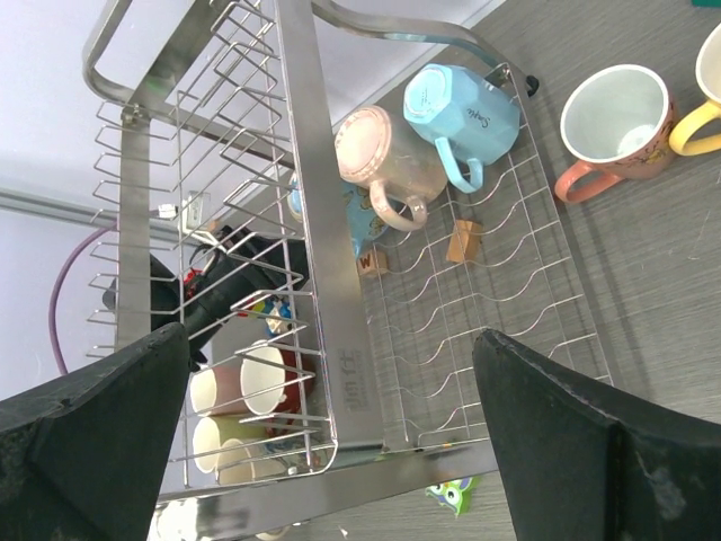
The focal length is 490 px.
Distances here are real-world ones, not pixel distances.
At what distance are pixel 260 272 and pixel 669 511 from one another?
1.666 ft

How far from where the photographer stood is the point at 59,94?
26.73 inches

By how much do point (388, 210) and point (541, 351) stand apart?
222mm

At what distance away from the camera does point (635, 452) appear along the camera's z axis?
0.070 metres

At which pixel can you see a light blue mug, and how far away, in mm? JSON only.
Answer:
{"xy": [460, 107], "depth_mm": 466}

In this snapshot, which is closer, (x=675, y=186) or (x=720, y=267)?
(x=720, y=267)

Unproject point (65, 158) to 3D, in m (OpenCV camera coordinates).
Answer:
(-0.503, -0.191, 0.807)

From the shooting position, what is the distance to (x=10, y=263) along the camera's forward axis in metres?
0.845

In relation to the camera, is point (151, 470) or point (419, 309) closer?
point (151, 470)

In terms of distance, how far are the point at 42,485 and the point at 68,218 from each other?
3.348 ft

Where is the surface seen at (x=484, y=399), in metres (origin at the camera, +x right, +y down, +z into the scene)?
(0.035, 0.037, 0.140)

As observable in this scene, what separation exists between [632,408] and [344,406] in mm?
142

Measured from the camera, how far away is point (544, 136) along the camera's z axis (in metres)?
0.559

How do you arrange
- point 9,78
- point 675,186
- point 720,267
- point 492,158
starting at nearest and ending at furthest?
point 720,267 → point 675,186 → point 492,158 → point 9,78

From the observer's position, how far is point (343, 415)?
208 mm

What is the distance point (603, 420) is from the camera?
7.9 cm

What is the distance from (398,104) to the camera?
72.4 cm

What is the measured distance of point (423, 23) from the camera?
0.463m
